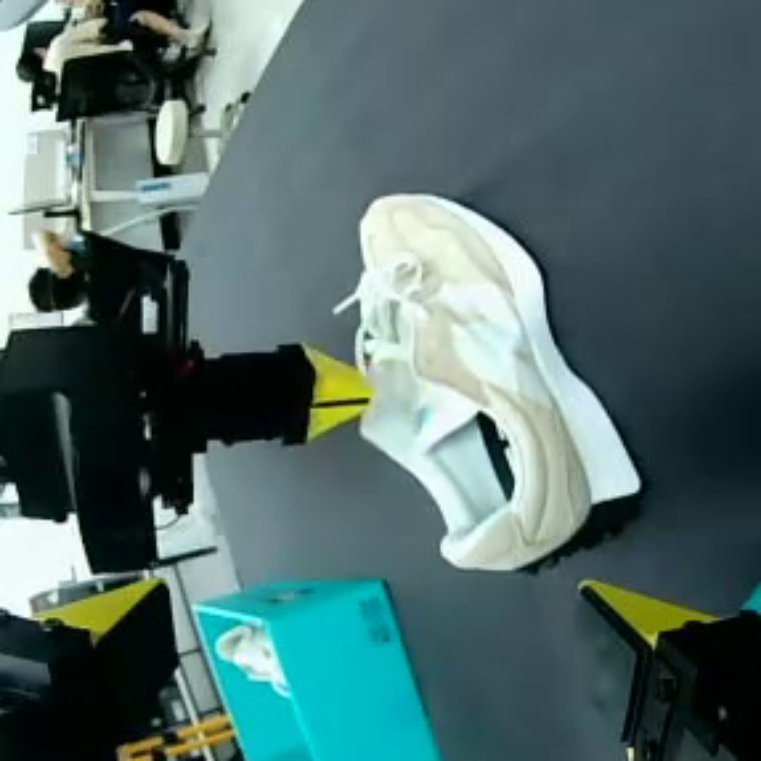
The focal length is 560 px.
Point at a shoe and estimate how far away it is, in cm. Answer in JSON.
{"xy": [470, 327], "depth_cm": 32.4}
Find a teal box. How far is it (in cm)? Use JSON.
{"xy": [340, 743], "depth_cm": 48.5}
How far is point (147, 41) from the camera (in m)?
3.09
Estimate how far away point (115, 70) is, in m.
2.78
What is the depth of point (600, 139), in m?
0.30
